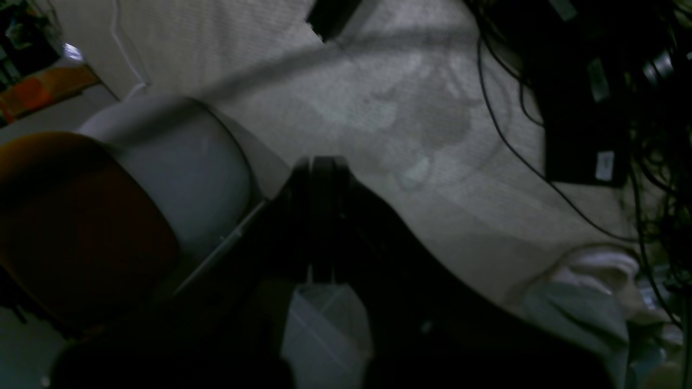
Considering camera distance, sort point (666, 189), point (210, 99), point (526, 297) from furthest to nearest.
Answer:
point (210, 99) → point (526, 297) → point (666, 189)

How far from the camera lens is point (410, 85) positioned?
56.7 cm

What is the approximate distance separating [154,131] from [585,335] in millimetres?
1184

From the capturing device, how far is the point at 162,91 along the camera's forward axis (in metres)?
1.04

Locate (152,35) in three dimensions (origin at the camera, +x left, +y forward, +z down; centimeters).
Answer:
(58.4, 88.6, -48.0)

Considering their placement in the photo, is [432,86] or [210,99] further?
[210,99]

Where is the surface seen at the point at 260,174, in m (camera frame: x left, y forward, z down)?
(0.294, 1.025, -0.072)

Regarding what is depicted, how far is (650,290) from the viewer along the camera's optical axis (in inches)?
21.52

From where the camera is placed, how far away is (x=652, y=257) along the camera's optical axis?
20.15 inches

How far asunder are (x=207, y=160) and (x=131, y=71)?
501 mm

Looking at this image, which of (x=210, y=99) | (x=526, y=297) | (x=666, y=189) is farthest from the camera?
(x=210, y=99)

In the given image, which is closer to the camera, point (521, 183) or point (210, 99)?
point (521, 183)

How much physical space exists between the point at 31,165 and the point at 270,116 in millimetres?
600

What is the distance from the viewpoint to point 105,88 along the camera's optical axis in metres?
1.27

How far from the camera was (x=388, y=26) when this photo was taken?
0.53m

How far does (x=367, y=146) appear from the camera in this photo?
0.71m

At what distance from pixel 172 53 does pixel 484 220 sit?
98.8cm

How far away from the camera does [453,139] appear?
58.5cm

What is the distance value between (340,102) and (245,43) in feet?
0.93

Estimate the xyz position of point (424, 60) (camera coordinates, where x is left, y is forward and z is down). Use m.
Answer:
(-0.141, 0.528, -0.240)

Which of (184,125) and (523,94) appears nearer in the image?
(523,94)

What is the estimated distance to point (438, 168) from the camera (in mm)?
640

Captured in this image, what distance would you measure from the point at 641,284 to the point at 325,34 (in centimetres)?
76.8
